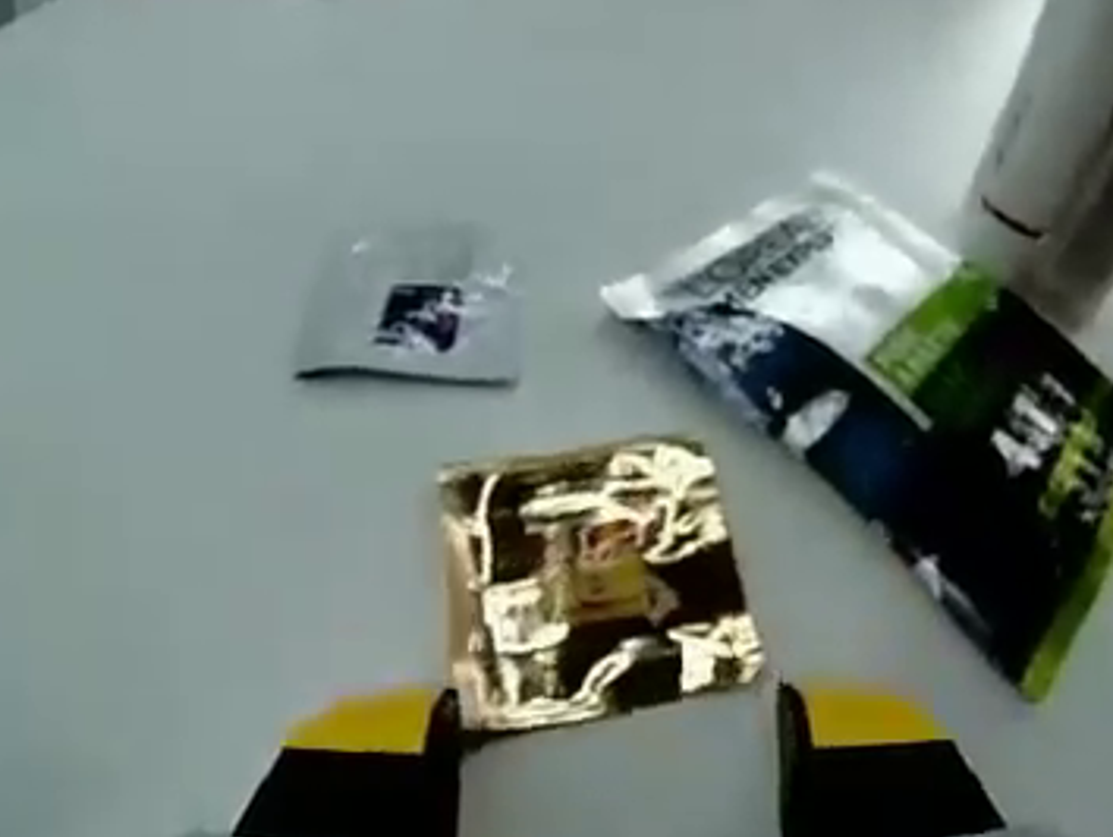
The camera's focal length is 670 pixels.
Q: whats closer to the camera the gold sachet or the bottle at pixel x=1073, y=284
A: Looks like the gold sachet.
